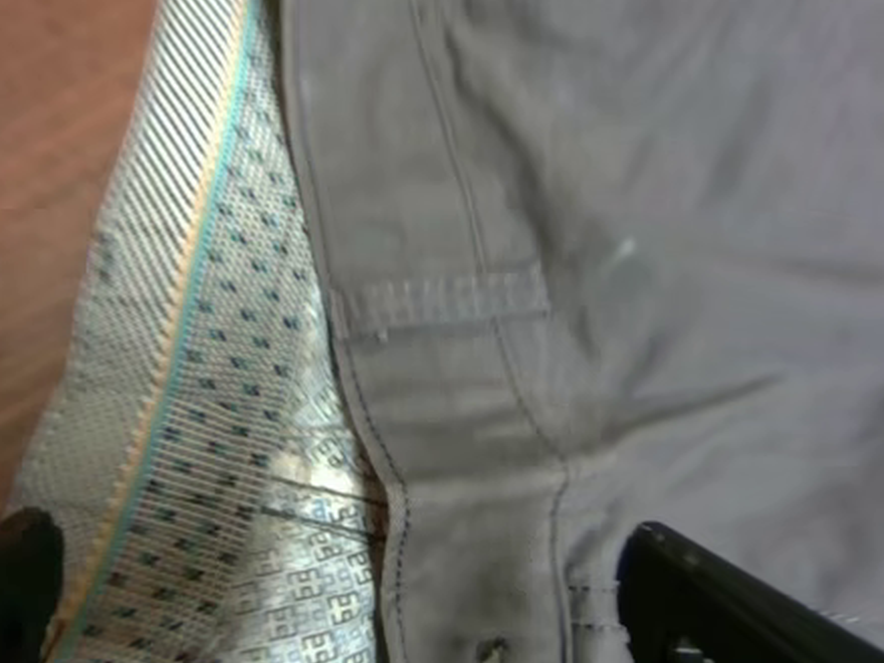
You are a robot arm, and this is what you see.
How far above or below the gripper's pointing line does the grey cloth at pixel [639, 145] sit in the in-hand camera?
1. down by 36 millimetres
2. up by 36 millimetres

2

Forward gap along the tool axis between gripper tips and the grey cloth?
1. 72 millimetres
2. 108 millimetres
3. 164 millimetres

2

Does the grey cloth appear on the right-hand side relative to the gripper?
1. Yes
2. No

1

